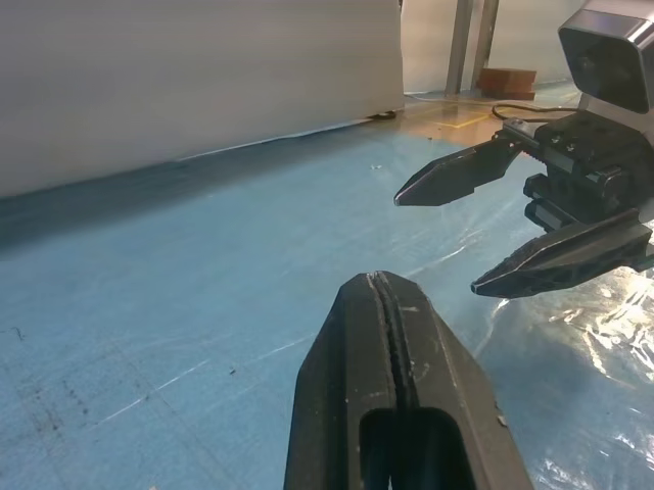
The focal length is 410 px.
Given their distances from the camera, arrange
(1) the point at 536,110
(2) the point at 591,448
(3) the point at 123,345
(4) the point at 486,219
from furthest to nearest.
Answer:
(1) the point at 536,110 → (4) the point at 486,219 → (3) the point at 123,345 → (2) the point at 591,448

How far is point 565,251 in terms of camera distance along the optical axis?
0.578 feet

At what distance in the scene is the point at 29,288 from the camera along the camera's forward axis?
28.6 centimetres

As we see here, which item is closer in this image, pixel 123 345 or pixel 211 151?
pixel 123 345

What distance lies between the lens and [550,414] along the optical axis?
185 mm

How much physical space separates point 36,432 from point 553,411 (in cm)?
23.6

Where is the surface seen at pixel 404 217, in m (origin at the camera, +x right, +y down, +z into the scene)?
(0.070, -0.026, 0.380)

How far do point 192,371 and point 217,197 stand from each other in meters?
0.260

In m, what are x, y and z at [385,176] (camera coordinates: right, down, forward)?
(0.069, -0.085, 0.492)

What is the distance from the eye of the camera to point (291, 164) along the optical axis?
542 mm

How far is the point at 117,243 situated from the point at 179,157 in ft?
0.791

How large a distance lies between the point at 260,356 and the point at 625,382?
18.7 centimetres

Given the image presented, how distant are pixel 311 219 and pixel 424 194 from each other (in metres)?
0.168

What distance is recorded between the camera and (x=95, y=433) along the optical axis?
0.179 metres

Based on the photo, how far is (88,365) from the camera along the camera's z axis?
0.217m

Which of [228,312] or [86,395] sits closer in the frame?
[86,395]

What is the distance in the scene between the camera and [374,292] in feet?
0.278

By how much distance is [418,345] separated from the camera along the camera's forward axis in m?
0.070

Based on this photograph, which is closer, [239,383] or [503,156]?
[239,383]

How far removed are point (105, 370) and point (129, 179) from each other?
34.5cm

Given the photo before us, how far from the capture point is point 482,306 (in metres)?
0.256

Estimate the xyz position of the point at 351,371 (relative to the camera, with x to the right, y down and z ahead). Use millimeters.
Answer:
(4, 20, 66)

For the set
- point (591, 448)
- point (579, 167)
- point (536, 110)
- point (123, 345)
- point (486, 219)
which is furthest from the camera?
point (536, 110)
